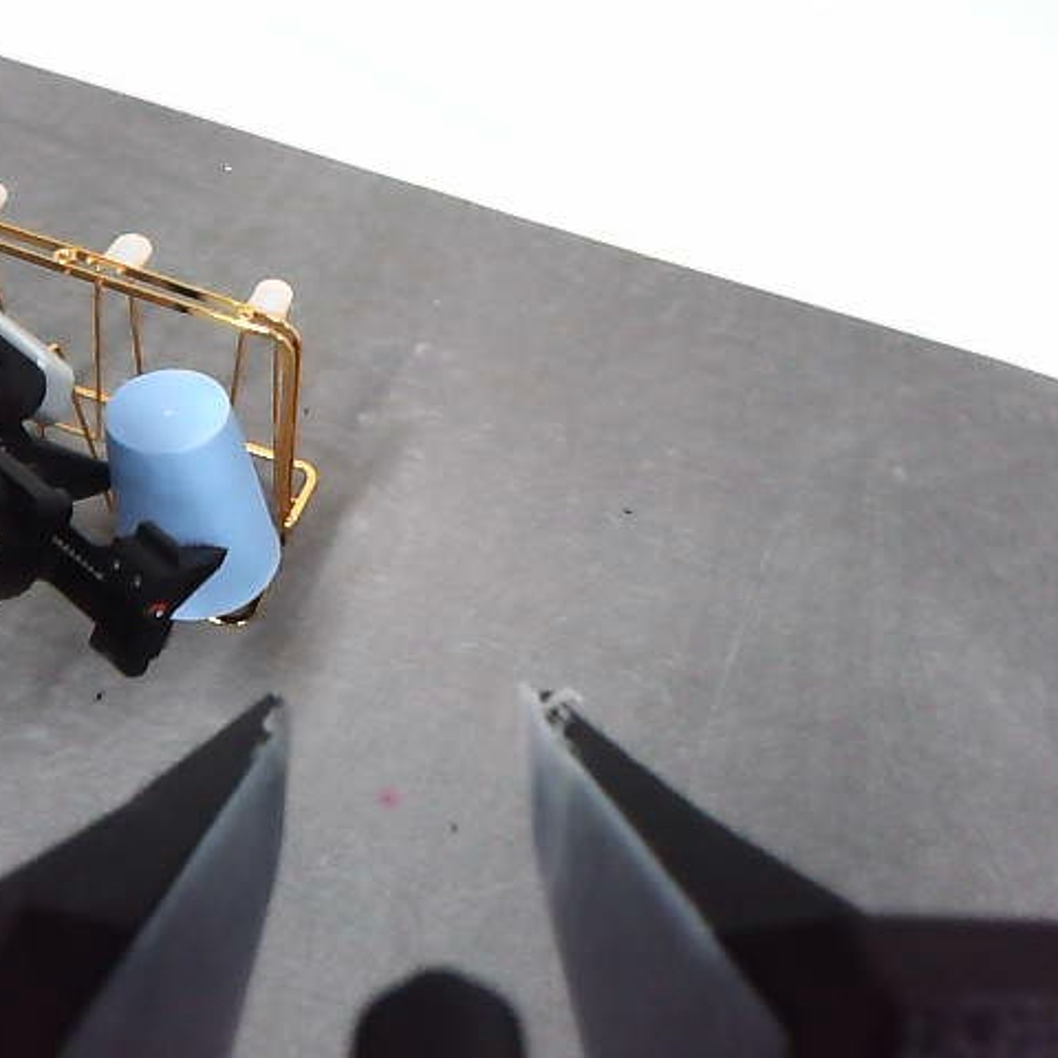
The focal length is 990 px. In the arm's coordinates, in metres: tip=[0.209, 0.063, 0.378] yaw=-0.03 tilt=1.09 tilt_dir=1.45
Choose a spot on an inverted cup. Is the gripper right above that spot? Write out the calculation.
Inverted cup: pixel (192, 508)
Spot straight below the gripper: below the image
Error right in the image ≈ -0.063 m
Error up in the image ≈ 0.231 m
Image right, in the arm's axes = (cos(yaw), sin(yaw)) = (cos(-0.03), sin(-0.03)) = (1.000, -0.030)
Image up, in the arm's axes = (-sin(yaw), cos(yaw)) = (0.030, 1.000)
Move = error right * image right + error up * image up = -0.063 * (1.000, -0.030) + 0.231 * (0.030, 1.000) = (-0.056, 0.233) m
Target = tip + move = (0.209, 0.063) + (-0.056, 0.233) = (0.153, 0.296) m
Length of the move = sqrt((-0.056)^2 + 0.233^2) = 0.240 m
Lined up (within 0.02 m)? 0.240 >= 0.02, so no
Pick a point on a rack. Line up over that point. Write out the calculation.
Rack: pixel (80, 258)
Spot straight below the gripper: below the image
Error right in the image ≈ -0.129 m
Error up in the image ≈ 0.325 m
Image right, in the arm's axes = (cos(yaw), sin(yaw)) = (cos(-0.03), sin(-0.03)) = (1.000, -0.030)
Image up, in the arm's axes = (-sin(yaw), cos(yaw)) = (0.030, 1.000)
Move = error right * image right + error up * image up = -0.129 * (1.000, -0.030) + 0.325 * (0.030, 1.000) = (-0.119, 0.329) m
Target = tip + move = (0.209, 0.063) + (-0.119, 0.329) = (0.090, 0.392) m
Length of the move = sqrt((-0.119)^2 + 0.329^2) = 0.350 m
Already lined up (within 0.02 m)? 0.350 >= 0.02, so no
